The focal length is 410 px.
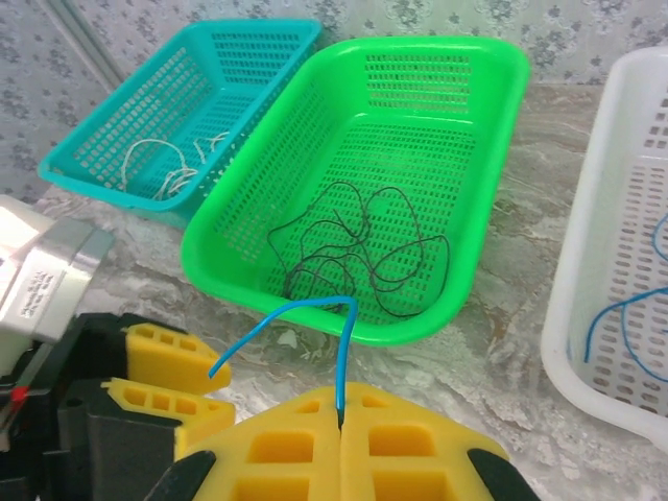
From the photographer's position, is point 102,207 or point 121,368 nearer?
point 121,368

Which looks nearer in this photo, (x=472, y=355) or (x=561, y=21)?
(x=472, y=355)

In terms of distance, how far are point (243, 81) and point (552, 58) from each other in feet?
1.516

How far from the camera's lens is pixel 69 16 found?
0.709 meters

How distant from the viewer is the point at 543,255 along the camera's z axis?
393 mm

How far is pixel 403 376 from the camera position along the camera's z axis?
1.181 ft

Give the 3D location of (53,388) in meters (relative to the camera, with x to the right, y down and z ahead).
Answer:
(-0.118, 0.058, 0.168)

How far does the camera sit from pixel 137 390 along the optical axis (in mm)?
183

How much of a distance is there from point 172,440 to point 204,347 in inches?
2.96

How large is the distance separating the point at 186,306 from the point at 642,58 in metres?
0.514

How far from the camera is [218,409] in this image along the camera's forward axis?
0.654 feet

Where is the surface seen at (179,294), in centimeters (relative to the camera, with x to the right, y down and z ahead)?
(-18.2, 5.1, 47.4)

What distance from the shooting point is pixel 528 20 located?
49.5 cm

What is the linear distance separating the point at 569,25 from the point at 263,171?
1.332ft

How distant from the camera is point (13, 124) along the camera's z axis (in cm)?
67.2

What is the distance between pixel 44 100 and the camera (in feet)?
2.330

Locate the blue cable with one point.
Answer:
(319,301)
